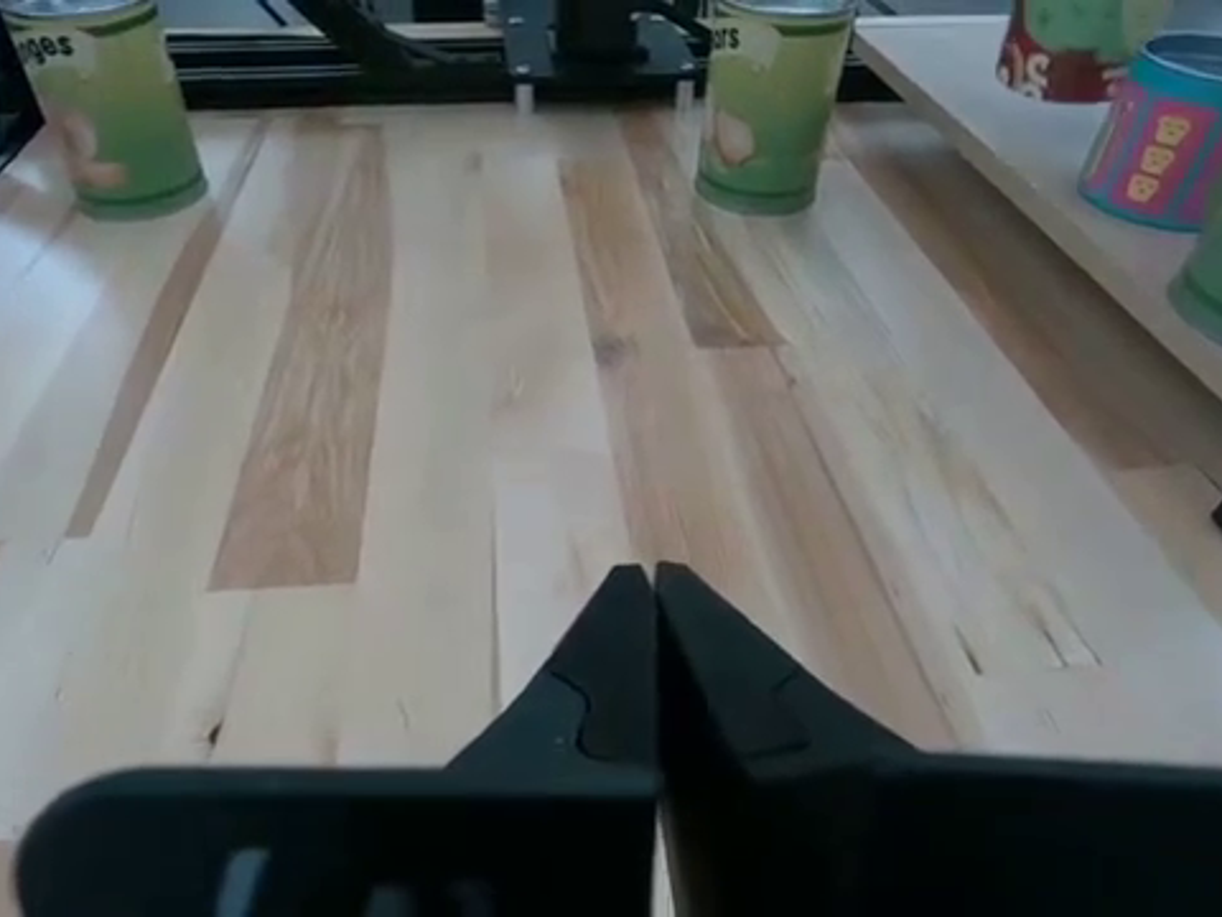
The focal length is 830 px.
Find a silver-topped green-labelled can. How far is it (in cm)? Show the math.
Pixel: (92, 49)
Edge pixels: (47, 117), (177, 80)
Span in pixels = √((177 − 47)² + (117 − 80)²) = 135 px
Real span ≈ 6.4 cm
Depth = focal length × real span ÷ span in pixels = 830 × 6.4 ÷ 135 = 39.3 cm
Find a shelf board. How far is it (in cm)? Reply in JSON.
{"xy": [1019, 138], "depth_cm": 40.6}
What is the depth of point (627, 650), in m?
0.078
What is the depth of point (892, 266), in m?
0.407
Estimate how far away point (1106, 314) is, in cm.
37.6
